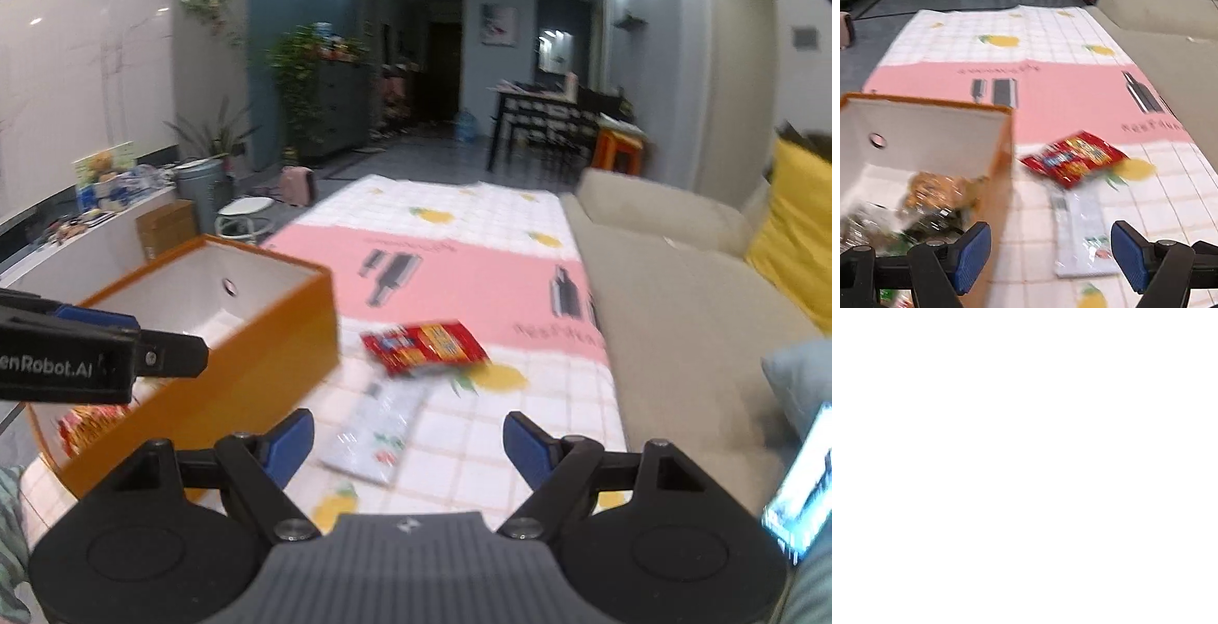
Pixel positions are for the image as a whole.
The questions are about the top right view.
Operator: Need depth of the bench at [1179, 172] from the camera.
A) 88.4 centimetres
B) 44.5 centimetres
Robot: B)
Operator: Looking at this photo, what's the depth of point [843, 24]?
A) 479.0 centimetres
B) 172.5 centimetres
C) 798.2 centimetres
D) 287.4 centimetres
Robot: B)
Operator: Roughly how much farther back than point [1182, 165] is point [1208, 121]?
A) 16.0 centimetres
B) 7.5 centimetres
C) 10.9 centimetres
D) 5.1 centimetres
Robot: C)
